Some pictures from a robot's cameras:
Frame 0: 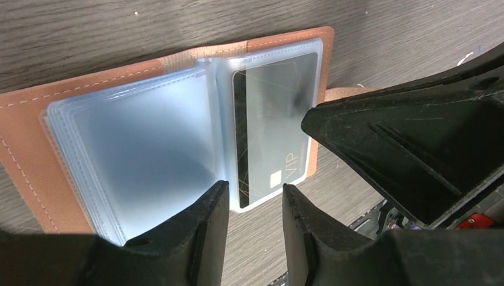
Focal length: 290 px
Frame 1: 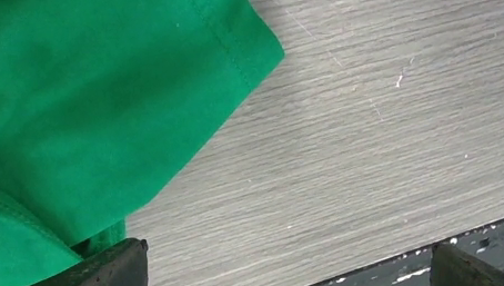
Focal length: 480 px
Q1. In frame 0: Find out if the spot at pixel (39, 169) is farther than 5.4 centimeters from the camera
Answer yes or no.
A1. yes

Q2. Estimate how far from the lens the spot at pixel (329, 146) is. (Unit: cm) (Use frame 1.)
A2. 25.5 centimeters

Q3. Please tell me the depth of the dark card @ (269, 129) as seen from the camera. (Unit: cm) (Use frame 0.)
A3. 16.0 centimeters

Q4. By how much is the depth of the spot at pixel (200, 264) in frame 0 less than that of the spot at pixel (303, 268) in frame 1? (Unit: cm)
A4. 21.0 centimeters

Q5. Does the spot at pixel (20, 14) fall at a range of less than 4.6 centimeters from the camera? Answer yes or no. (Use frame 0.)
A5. no

